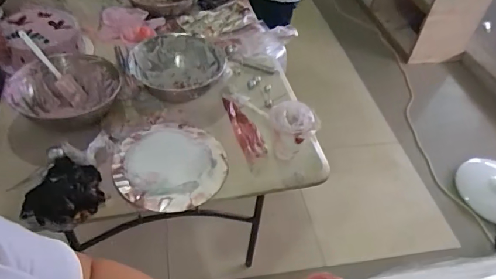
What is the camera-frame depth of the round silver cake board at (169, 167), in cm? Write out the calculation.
Opposite edges: (111, 169), (228, 169)
Actual size across the line of sight ≈ 26.2 cm
Size in the image = 228 - 111 = 117 px
Focal length ≈ 390 px
Distance from the camera = focal length · actual size / size in the image = 390 · 26.2 / 117 = 87.3 cm
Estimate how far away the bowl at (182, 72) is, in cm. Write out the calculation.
Opposite edges: (127, 67), (225, 67)
Actual size across the line of sight ≈ 25.9 cm
Size in the image = 225 - 127 = 98 px
Distance from the camera = focal length · actual size / size in the image = 390 · 25.9 / 98 = 103.1 cm
